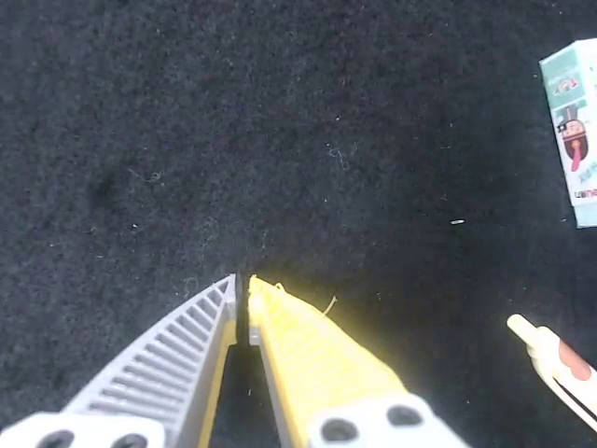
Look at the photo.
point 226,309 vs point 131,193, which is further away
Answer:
point 131,193
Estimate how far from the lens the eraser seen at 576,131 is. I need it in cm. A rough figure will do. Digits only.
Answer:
15
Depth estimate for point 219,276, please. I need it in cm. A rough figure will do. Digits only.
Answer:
14
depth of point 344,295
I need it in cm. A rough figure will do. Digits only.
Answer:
14
